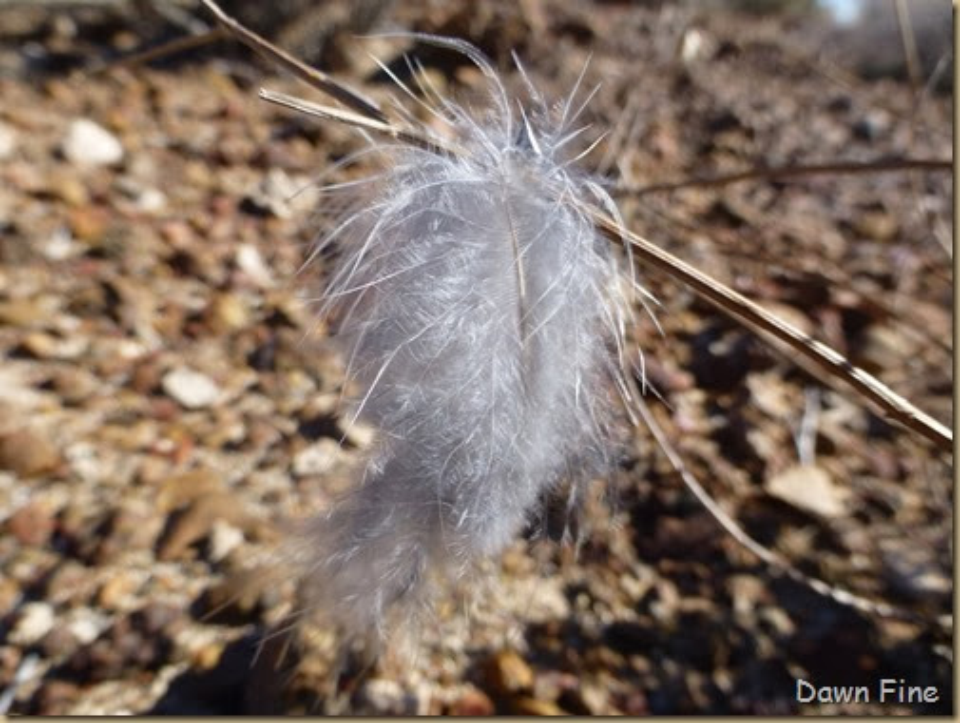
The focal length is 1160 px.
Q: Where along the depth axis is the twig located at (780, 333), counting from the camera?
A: I'd estimate 10 centimeters.
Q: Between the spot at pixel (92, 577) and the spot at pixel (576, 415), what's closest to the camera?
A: The spot at pixel (576, 415) is closest.
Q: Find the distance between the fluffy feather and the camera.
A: The camera is 11 centimeters from the fluffy feather.
